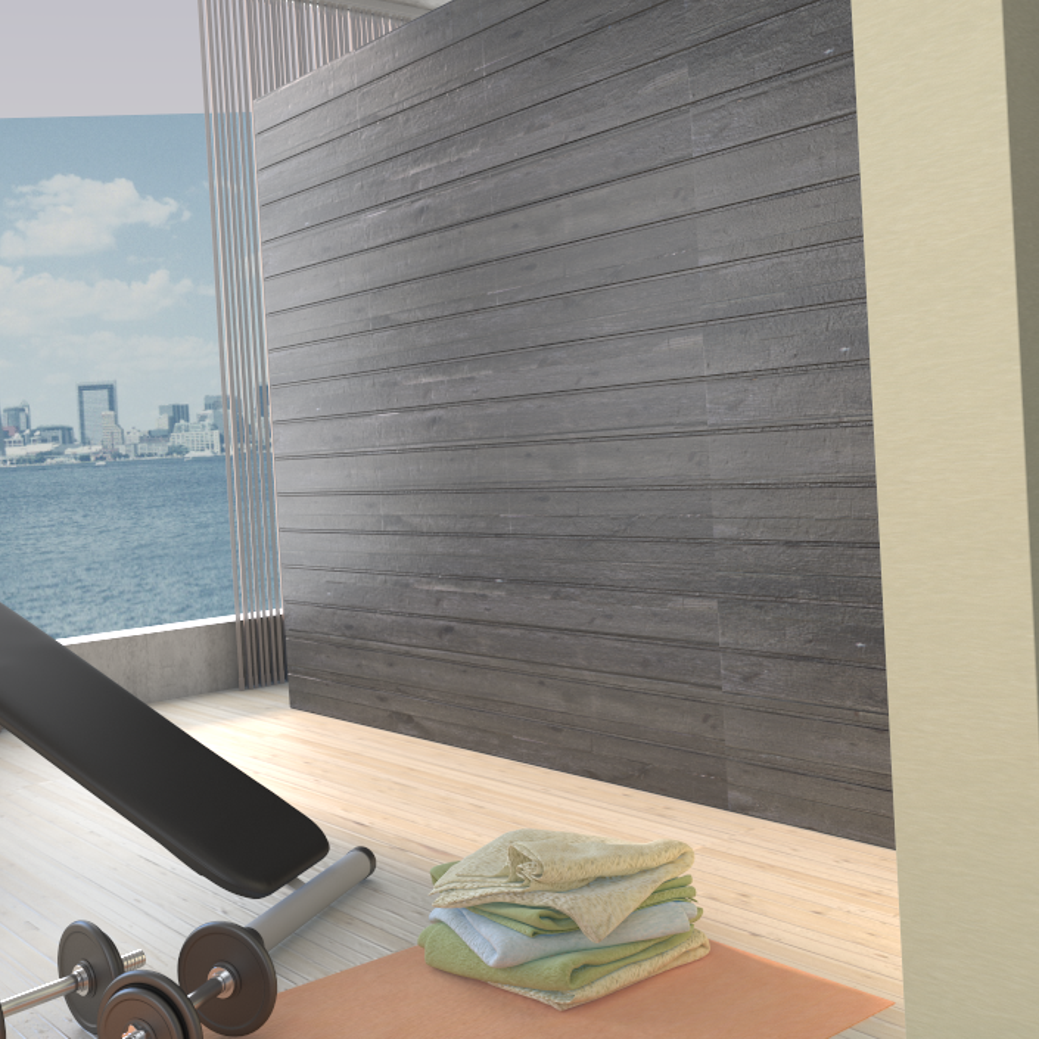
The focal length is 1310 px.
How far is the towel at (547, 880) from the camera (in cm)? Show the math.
Edges: (432, 903), (692, 858)
True span ≈ 45.4 cm
Span in the image = √((692 - 432)² + (903 - 858)²) = 264 px
Depth = focal length × true span / span in the image = 1310 × 45.4 / 264 = 225.3 cm
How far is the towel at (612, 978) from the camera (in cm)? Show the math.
Edges: (513, 993), (708, 938)
True span ≈ 34.8 cm
Span in the image = √((708 - 513)² + (993 - 938)²) = 203 px
Depth = focal length × true span / span in the image = 1310 × 34.8 / 203 = 224.6 cm
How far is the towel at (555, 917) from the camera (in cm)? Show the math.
Edges: (431, 877), (695, 889)
True span ≈ 45.9 cm
Span in the image = √((695 - 431)² + (889 - 877)²) = 264 px
Depth = focal length × true span / span in the image = 1310 × 45.9 / 264 = 227.8 cm
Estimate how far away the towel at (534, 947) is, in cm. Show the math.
Edges: (431, 921), (698, 916)
True span ≈ 46.0 cm
Span in the image = √((698 - 431)² + (921 - 916)²) = 267 px
Depth = focal length × true span / span in the image = 1310 × 46.0 / 267 = 225.7 cm
